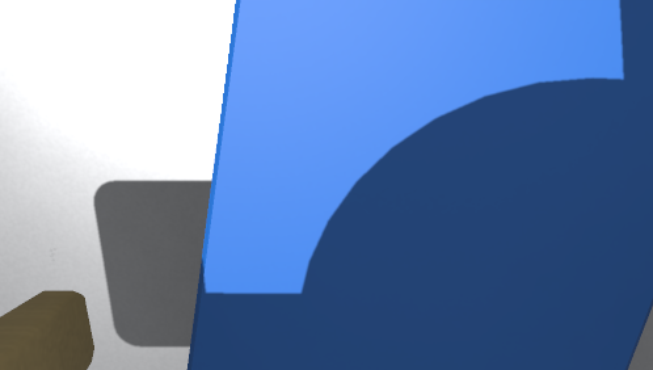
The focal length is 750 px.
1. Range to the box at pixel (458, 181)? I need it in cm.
10.1
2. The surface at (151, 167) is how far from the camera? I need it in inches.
5.2
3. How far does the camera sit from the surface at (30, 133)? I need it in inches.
5.3
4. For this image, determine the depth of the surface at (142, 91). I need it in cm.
12.9
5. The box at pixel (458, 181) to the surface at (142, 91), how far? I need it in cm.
5.7
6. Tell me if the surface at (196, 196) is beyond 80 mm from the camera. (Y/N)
Y.
